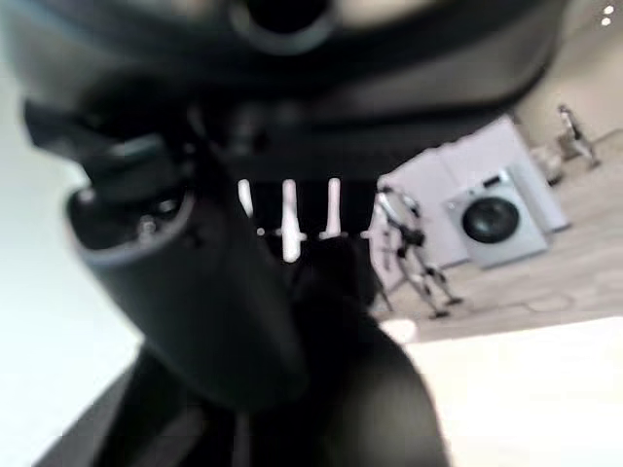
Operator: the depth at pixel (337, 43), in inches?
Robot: 2.4 in
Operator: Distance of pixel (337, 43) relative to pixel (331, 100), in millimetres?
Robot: 11 mm
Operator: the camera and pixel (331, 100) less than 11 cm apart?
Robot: Yes
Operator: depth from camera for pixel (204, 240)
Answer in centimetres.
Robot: 6.5 cm
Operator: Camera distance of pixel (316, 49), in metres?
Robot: 0.061 m
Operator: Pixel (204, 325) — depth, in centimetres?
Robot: 7.3 cm
